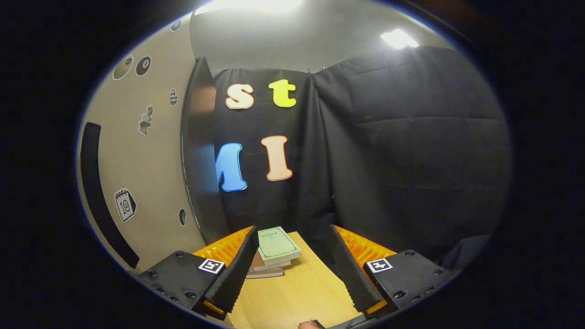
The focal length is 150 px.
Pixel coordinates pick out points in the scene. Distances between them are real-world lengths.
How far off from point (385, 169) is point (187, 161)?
74.1cm

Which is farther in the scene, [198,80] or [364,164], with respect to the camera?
[364,164]

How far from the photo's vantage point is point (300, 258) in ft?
1.827

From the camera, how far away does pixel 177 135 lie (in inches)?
9.61

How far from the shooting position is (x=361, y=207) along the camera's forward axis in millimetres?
671

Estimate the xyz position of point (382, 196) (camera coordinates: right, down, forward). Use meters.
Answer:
(0.430, 0.154, 0.588)

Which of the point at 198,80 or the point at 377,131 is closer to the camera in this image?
the point at 198,80

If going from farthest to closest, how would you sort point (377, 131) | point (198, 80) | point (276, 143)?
1. point (276, 143)
2. point (377, 131)
3. point (198, 80)

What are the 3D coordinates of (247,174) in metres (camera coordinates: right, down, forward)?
(-0.250, 0.043, 0.762)

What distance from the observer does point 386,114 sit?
53.0 cm

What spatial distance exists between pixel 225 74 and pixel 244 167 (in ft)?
2.343

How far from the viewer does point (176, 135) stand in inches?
9.38

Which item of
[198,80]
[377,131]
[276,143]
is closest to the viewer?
[198,80]

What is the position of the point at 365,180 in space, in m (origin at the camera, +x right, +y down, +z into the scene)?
(0.359, 0.070, 0.651)

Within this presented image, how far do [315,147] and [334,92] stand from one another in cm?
40.3

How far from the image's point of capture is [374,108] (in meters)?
0.567

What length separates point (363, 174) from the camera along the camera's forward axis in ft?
2.156

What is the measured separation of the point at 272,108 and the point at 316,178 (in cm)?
54.4

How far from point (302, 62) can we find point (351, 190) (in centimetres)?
109.3

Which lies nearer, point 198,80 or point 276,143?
point 198,80

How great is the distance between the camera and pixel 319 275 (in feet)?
1.399

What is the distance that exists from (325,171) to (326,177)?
3.7cm

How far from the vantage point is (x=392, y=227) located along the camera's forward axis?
0.542 metres
